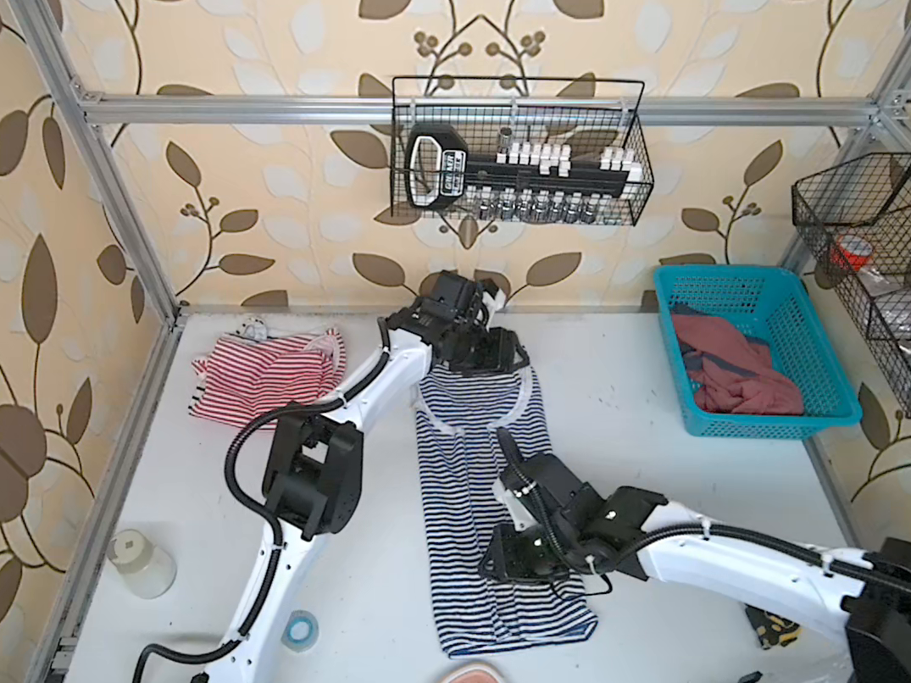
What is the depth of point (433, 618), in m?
0.856
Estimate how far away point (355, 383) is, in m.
0.699
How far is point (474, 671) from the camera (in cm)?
78.5
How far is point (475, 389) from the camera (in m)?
1.114
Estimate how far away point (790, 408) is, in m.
1.016
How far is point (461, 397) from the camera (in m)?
1.098
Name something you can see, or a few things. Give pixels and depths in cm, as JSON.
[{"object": "teal plastic laundry basket", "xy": [756, 357], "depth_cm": 113.3}, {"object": "pink red garment", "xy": [720, 388], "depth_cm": 105.8}]
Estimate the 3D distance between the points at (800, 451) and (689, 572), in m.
0.620
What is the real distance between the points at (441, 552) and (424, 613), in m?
0.088
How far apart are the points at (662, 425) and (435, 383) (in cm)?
39.5
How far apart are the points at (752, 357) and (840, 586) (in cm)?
74.6
